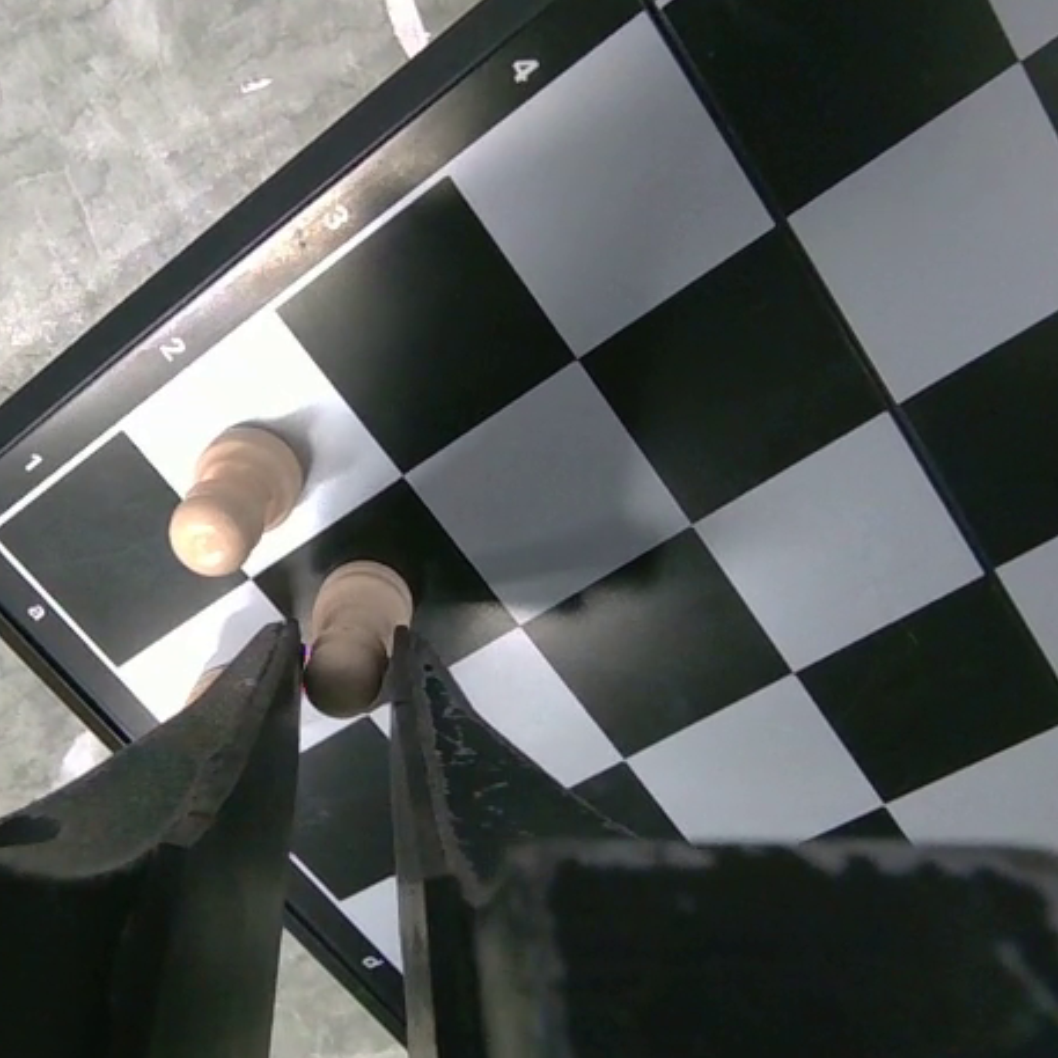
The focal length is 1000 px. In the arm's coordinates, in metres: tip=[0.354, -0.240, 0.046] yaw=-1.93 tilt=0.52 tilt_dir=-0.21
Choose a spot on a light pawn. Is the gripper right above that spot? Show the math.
Light pawn: pixel (355, 607)
Where the gripper would land: (347, 649)
Gap right in the image: about 0.000 m
Gap up in the image: about 0.005 m
Image right, in the arm's axes = (cos(yaw), sin(yaw)) = (cos(-1.93), sin(-1.93)) = (-0.352, -0.936)
Image up, in the arm's axes = (-sin(yaw), cos(yaw)) = (0.936, -0.352)
Move = gap right * image right + gap up * image up = 0.000 * (-0.352, -0.936) + 0.005 * (0.936, -0.352) = (0.005, -0.002) m
New position = tip + move = (0.354, -0.240) + (0.005, -0.002) = (0.359, -0.242) m
Distance to move = sqrt(0.005^2 + (-0.002)^2) = 0.005 m
Lined up (within 0.02 m)? 0.005 < 0.02, so yes
